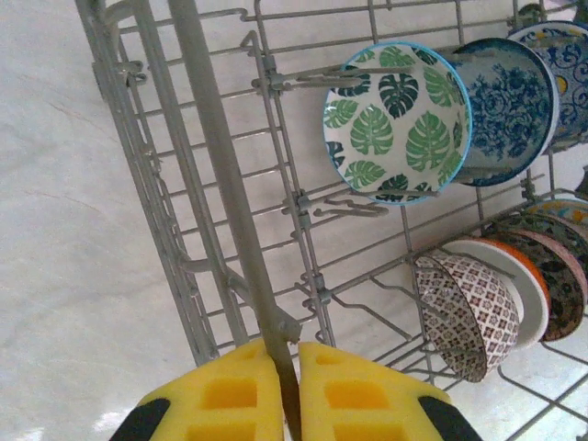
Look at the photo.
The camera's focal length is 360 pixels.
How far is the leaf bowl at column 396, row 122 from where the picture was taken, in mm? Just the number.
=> 313
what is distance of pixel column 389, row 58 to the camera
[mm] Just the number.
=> 293
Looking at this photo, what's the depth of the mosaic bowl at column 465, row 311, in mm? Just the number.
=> 299
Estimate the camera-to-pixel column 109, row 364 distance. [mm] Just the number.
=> 284
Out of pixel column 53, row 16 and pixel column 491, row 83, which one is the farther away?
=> pixel column 491, row 83
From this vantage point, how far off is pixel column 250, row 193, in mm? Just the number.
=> 321
